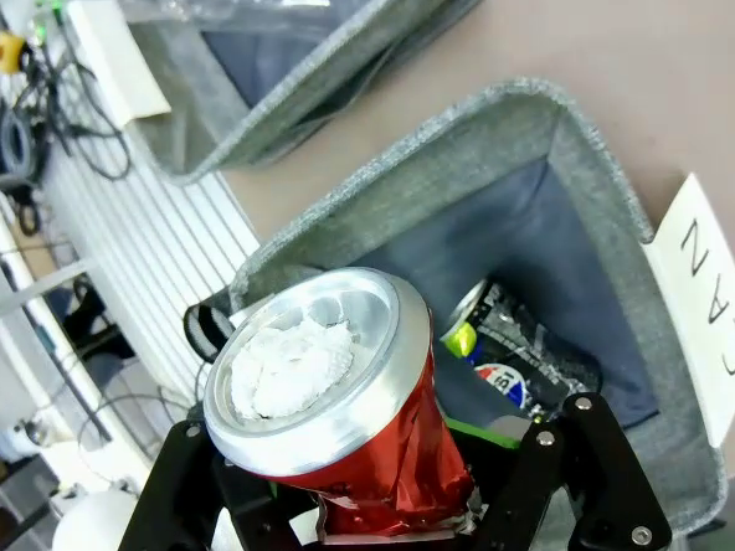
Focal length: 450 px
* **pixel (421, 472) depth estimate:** 0.090 m
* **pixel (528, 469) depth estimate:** 0.090 m
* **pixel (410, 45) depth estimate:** 0.259 m
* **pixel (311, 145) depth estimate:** 0.319 m
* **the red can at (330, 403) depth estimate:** 0.080 m
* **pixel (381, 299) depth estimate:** 0.098 m
